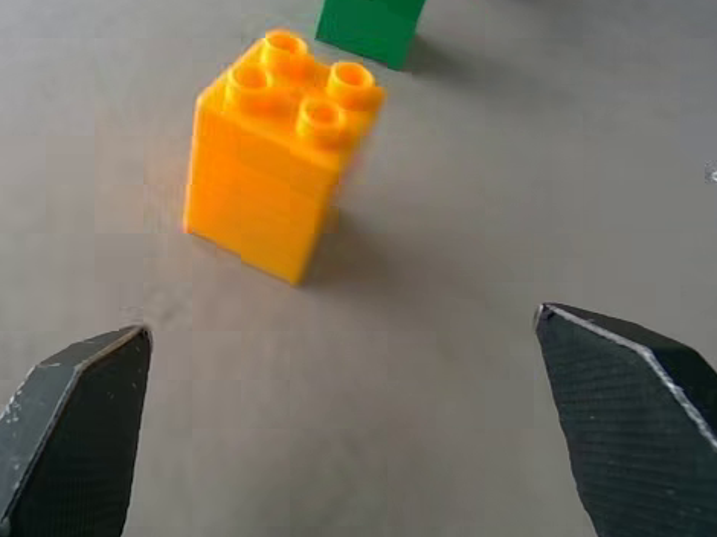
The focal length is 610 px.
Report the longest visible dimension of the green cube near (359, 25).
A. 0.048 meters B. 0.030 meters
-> B.
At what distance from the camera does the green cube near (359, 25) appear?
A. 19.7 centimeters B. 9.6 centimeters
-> A.
